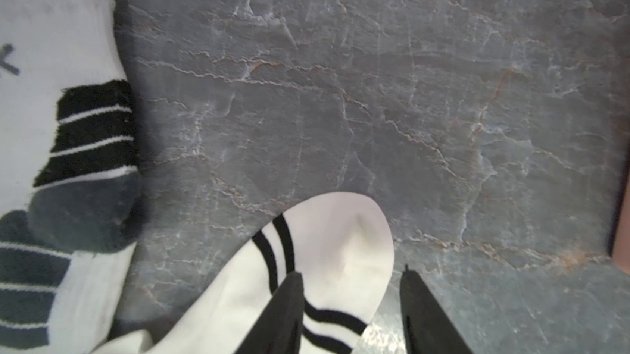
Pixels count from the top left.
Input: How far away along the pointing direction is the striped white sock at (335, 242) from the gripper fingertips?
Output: 0.034 m
